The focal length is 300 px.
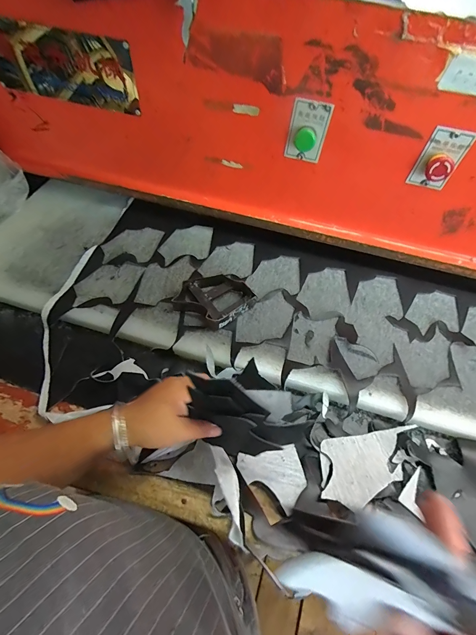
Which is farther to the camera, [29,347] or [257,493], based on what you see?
[29,347]

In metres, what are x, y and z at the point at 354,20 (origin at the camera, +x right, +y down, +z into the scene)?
(0.145, -0.371, 0.377)

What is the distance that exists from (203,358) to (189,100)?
0.531 metres

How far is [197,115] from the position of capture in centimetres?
66.9

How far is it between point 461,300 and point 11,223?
3.106ft

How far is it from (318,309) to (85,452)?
1.490 ft

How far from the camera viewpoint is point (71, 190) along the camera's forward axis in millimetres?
644

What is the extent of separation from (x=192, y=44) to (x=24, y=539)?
0.601 m

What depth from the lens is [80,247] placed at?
24.84 inches

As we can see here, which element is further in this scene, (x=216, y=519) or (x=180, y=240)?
(x=180, y=240)

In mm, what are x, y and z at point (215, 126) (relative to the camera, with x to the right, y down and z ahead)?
(-56, -468, 738)

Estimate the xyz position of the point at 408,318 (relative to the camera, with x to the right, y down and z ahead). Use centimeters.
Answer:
(33.9, 0.3, 60.2)

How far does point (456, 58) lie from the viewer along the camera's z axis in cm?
38.0

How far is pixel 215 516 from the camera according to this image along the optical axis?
0.381 meters

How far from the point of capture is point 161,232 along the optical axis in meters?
0.672

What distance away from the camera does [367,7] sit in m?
0.368

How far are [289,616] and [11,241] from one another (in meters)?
1.374

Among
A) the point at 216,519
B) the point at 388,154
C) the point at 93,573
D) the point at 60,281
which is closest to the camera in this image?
the point at 93,573

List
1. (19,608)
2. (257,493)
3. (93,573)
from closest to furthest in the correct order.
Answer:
(19,608) < (93,573) < (257,493)

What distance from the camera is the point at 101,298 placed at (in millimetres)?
564

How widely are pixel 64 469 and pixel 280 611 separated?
1132 mm

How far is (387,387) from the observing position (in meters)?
0.521

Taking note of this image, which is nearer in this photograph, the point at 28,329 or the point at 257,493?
the point at 257,493
